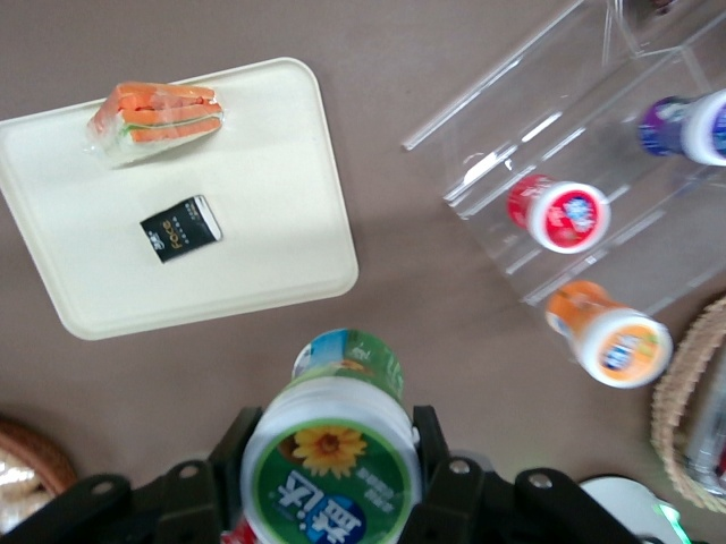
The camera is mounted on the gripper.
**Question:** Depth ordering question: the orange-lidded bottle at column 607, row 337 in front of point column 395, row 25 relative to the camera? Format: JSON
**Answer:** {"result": true}

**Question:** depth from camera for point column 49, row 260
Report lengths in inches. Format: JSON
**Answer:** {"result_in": 20.8}

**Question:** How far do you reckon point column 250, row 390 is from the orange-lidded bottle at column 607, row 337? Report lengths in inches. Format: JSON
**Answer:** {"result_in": 17.4}

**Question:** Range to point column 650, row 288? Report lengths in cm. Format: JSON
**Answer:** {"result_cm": 52.2}

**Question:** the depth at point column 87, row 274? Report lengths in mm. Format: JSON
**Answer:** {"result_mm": 532}

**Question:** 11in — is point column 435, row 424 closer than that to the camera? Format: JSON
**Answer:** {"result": true}

